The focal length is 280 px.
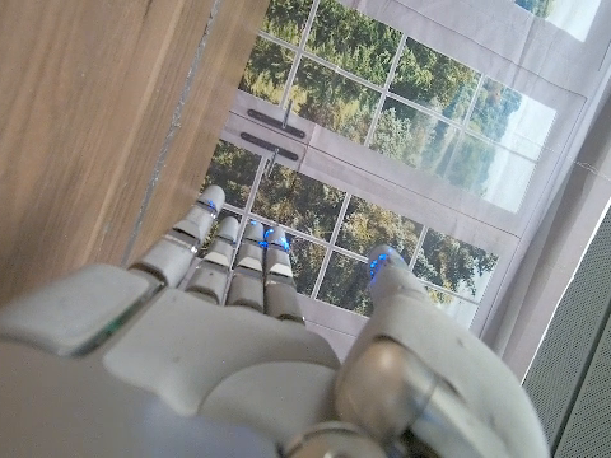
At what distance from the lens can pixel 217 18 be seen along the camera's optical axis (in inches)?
13.09

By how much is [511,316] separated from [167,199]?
76.2 centimetres

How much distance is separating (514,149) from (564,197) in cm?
15.9

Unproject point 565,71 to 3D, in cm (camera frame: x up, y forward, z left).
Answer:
(31.0, 64.9, -55.5)

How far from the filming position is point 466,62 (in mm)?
623

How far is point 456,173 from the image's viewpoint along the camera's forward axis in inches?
25.16

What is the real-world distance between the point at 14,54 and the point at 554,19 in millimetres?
890

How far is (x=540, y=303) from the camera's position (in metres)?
0.67

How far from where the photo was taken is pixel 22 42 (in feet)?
0.40

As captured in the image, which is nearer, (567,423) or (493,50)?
(493,50)

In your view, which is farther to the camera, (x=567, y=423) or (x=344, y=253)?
(x=567, y=423)

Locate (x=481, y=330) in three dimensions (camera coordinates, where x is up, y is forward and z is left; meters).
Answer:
(-0.218, 0.674, -0.407)

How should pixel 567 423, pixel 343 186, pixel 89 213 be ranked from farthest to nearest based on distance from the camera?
pixel 567 423 → pixel 343 186 → pixel 89 213

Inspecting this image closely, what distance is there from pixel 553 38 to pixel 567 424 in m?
1.15

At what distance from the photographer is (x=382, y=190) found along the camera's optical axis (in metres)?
0.62

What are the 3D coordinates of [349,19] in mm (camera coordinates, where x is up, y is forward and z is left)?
(385, 586, -86)

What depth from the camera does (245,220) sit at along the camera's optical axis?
0.57 meters

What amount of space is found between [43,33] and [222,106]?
36.9 centimetres

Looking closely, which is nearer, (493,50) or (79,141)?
(79,141)

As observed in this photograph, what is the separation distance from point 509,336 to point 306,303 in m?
0.48

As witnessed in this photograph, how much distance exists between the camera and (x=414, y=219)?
2.075 ft

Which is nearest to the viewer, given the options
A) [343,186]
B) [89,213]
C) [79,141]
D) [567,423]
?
[79,141]

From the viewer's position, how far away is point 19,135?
0.446 ft
